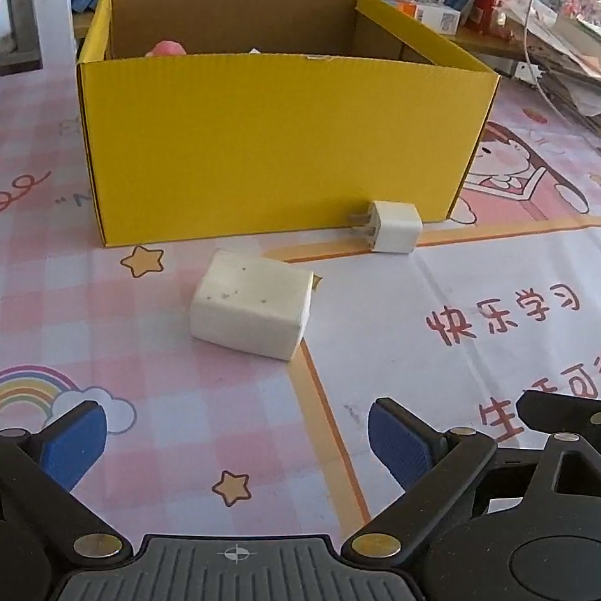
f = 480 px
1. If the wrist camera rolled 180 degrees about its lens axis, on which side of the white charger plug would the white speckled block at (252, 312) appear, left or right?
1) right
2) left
1
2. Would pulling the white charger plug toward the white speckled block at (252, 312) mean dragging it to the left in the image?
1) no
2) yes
2
